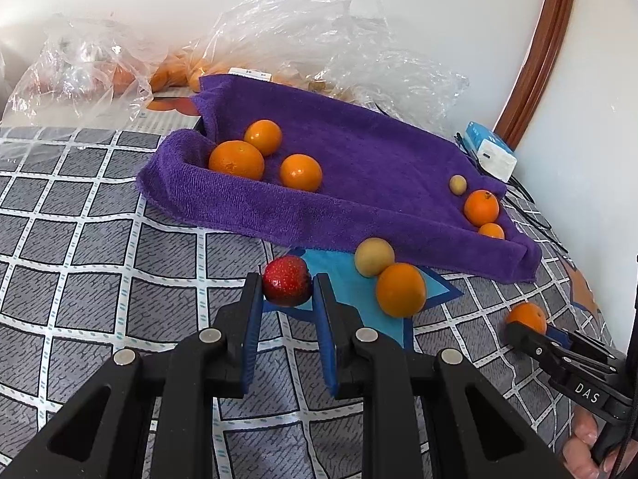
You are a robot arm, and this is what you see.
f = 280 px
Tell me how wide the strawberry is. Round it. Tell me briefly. 0.02m
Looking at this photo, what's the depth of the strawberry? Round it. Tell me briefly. Somewhere near 0.11m.
